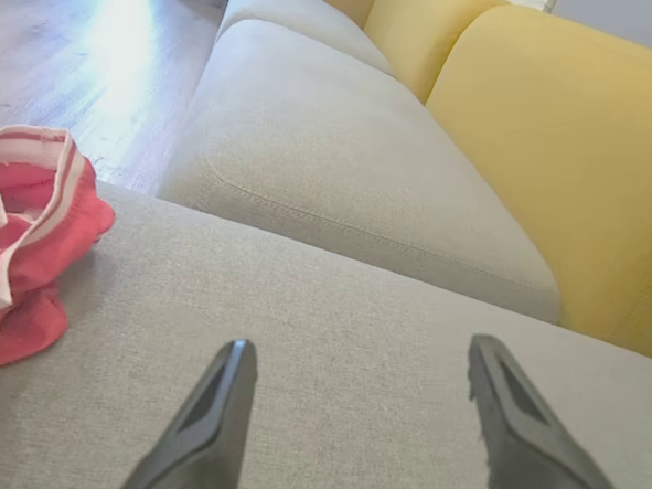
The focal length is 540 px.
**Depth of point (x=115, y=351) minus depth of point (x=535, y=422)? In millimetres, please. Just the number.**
195

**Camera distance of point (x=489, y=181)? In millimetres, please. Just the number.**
1152

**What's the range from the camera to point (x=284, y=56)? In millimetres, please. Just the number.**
1165

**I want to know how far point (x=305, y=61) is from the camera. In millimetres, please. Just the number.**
1204

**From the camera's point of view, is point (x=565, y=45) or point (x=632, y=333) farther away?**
point (x=565, y=45)

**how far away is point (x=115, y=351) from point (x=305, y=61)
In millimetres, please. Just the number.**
1029

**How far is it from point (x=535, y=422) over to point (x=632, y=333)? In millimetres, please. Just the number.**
758

